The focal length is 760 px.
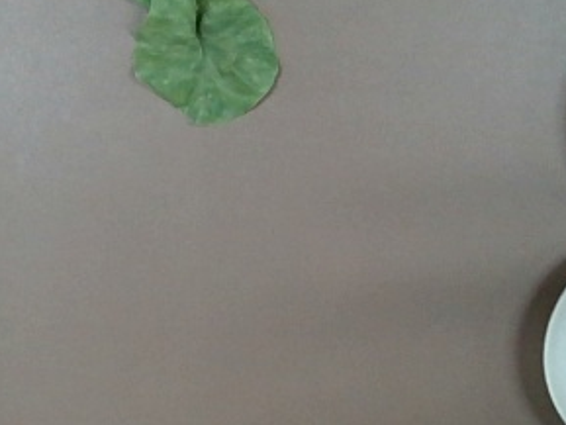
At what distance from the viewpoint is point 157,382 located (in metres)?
0.631

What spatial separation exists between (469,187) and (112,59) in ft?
0.993

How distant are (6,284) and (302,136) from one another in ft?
0.891

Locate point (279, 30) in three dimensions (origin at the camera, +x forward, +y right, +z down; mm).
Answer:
(598, -4, -143)

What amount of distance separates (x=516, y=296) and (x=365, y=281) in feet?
0.410

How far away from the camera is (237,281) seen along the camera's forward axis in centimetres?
62.3

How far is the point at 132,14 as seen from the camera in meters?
0.588

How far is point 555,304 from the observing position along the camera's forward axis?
25.37 inches

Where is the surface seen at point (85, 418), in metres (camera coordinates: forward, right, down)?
(0.631, -0.168, 0.175)

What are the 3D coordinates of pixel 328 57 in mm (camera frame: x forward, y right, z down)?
(604, 34, -122)

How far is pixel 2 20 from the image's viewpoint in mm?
581

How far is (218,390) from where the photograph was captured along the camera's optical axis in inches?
25.00

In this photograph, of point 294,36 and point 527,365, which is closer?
point 294,36

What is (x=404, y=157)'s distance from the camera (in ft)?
2.030

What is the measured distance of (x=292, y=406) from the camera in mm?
641

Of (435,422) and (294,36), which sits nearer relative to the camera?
(294,36)

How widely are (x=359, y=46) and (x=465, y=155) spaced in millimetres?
122

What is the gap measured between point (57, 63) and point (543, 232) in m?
0.414

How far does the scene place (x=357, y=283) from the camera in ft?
2.068

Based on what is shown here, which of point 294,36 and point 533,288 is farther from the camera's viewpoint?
point 533,288

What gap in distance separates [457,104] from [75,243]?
0.327 m
